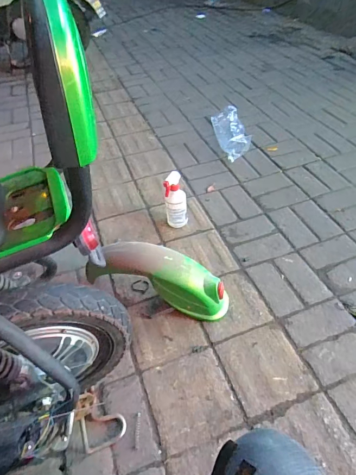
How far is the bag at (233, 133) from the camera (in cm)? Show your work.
Edges: (220, 112), (242, 155)
Physical size ≈ 23.4 cm
Apparent size = sqrt((242 - 220)^2 + (155 - 112)^2) = 48 px
Focal length ≈ 330 px
Depth = focal length * physical size / apparent size = 330 * 23.4 / 48 = 160.9 cm
